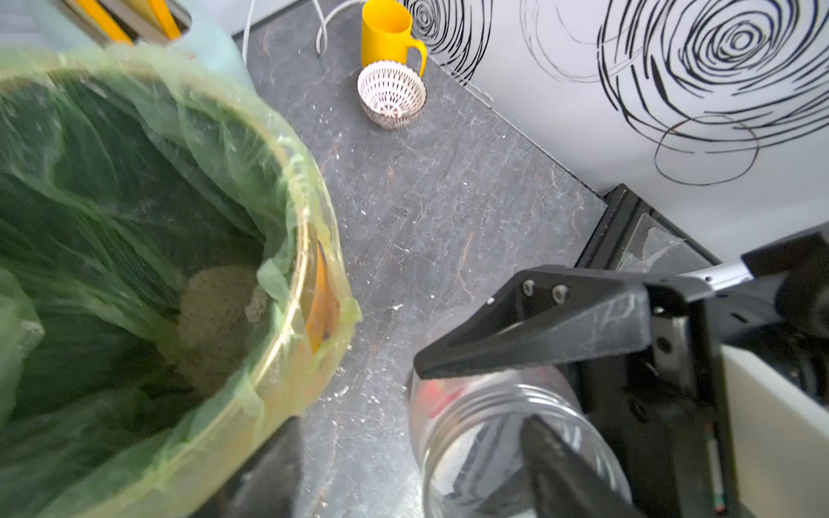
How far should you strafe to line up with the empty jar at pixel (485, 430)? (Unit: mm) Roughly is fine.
24 to the right
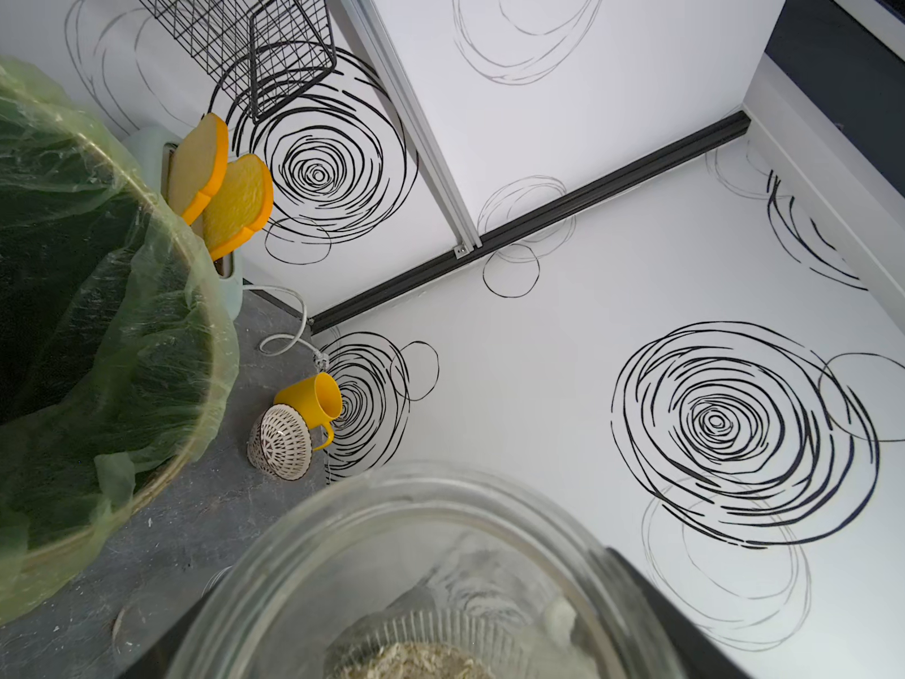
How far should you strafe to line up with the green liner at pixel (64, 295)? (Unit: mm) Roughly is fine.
251 to the left
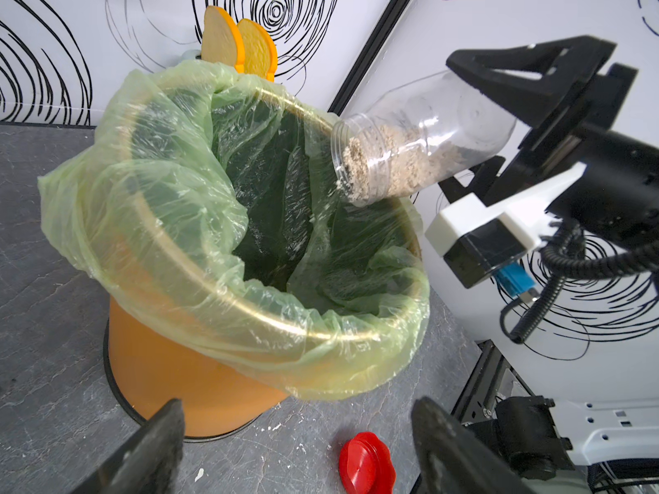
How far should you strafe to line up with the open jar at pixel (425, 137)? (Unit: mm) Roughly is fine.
93 to the right
